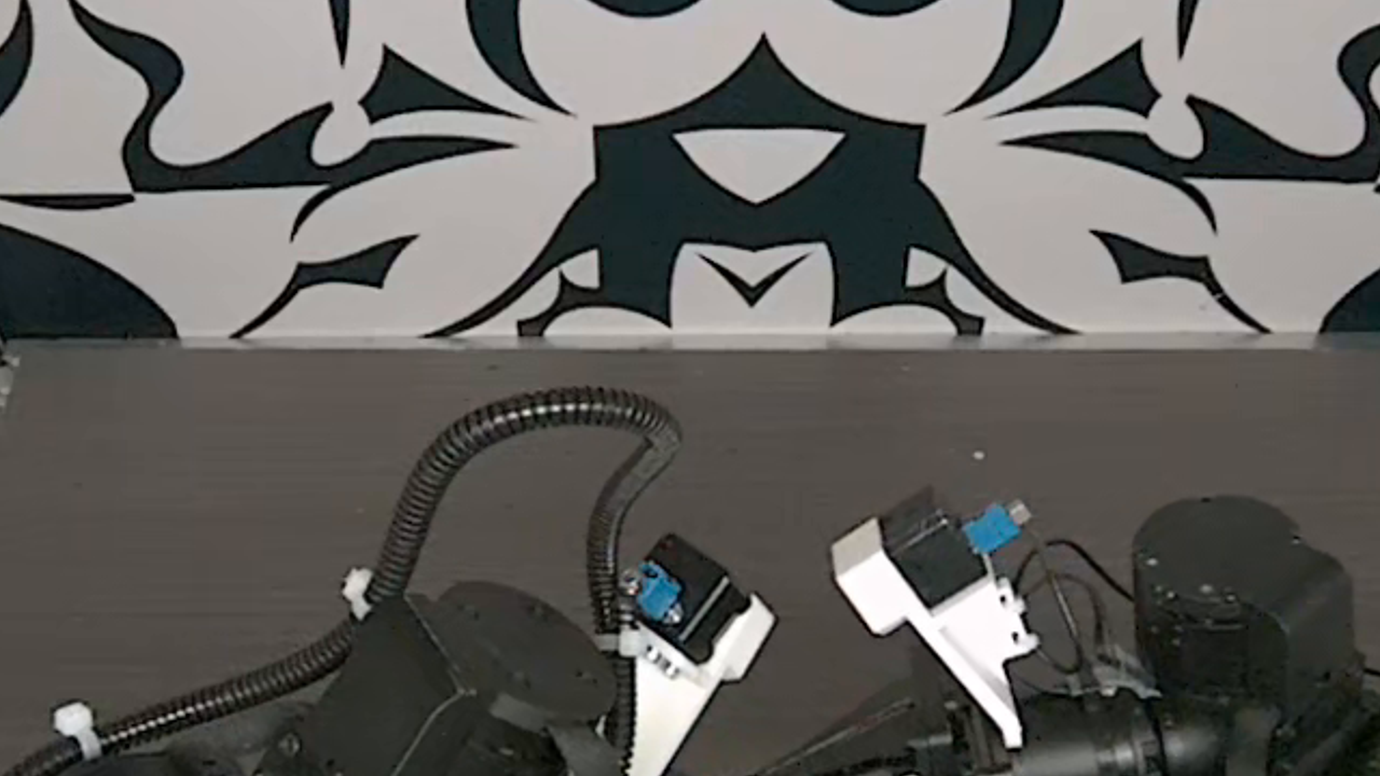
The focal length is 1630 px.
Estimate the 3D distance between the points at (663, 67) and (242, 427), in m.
0.430
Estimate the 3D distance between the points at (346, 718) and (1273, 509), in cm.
32.2
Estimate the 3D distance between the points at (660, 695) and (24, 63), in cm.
78.9
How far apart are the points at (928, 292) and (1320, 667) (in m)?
0.732
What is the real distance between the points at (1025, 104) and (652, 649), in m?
0.728
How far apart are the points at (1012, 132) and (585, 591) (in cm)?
73.7
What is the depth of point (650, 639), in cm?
52.2
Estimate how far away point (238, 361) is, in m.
1.253
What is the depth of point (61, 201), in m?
1.169
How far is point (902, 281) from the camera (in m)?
1.241
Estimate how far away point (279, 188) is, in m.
1.167
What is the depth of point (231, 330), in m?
1.272
